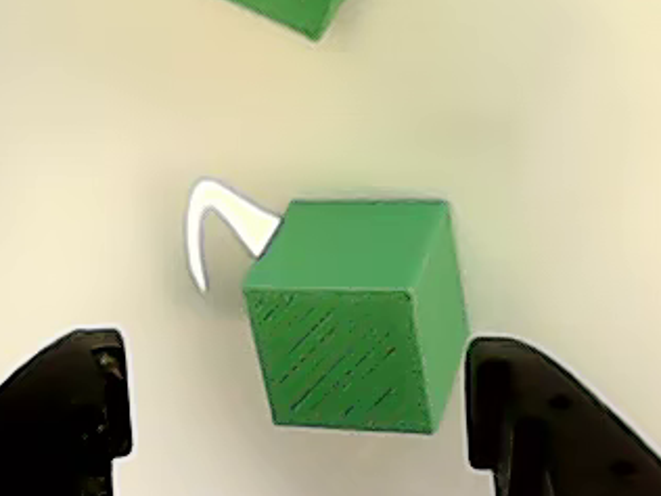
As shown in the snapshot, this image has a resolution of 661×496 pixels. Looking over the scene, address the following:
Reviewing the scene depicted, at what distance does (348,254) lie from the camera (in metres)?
0.14

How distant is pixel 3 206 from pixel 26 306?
0.02m

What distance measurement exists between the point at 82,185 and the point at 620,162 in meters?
0.07

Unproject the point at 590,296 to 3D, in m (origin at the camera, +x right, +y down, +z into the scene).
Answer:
(0.035, 0.007, 0.152)

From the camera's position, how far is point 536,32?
133mm

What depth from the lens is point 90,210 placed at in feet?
0.52

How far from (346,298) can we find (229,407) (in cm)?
4.8

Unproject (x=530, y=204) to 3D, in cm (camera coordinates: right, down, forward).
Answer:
(2.6, -0.5, 14.7)

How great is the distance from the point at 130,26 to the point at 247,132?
2.1 cm

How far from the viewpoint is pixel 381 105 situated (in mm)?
144

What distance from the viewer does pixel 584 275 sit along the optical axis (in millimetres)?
151

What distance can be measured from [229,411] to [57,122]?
0.05 m

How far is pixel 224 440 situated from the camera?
0.17 metres

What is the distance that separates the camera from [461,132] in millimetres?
144

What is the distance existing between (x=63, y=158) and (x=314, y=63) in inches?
1.53

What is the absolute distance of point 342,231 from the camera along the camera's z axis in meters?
0.14

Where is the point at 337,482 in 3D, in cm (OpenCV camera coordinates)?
(0.1, 3.7, 17.6)

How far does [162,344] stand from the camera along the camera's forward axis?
0.551ft
